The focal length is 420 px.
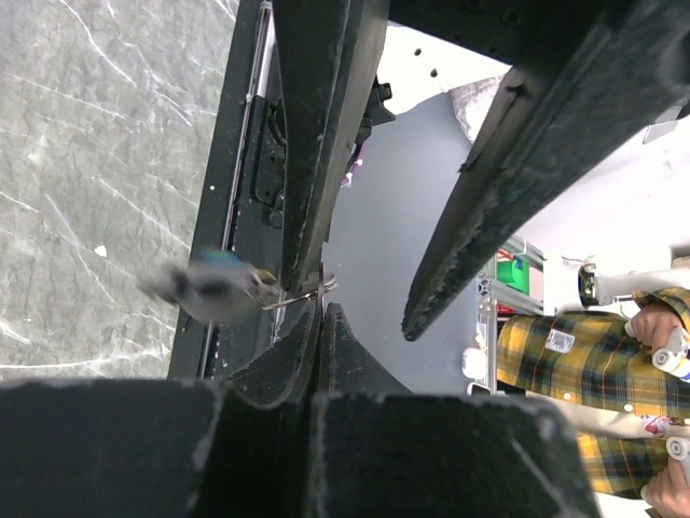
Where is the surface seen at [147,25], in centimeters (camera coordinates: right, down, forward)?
(-17.9, -21.5, 38.1)

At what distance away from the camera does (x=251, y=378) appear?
81 mm

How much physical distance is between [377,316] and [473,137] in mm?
420

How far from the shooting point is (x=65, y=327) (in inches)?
12.27

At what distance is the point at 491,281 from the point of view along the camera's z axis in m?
0.769

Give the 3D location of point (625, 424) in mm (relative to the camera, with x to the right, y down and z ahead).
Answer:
(536, 309, 793)

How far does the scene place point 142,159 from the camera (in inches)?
14.39

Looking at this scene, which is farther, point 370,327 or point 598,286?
point 598,286

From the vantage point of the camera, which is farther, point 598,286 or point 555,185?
point 598,286

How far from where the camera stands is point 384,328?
1.868 feet

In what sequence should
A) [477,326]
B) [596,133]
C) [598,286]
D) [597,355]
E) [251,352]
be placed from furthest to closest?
[598,286]
[597,355]
[477,326]
[251,352]
[596,133]

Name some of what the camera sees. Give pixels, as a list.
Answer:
- thin wire ring (309,294)

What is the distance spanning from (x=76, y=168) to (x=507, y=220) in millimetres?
352

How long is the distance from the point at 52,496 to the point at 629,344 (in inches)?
39.13

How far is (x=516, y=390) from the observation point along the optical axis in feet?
3.069

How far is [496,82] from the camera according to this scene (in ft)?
2.310

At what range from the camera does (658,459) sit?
0.771 meters

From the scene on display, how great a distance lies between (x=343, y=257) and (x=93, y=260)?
27.9 cm
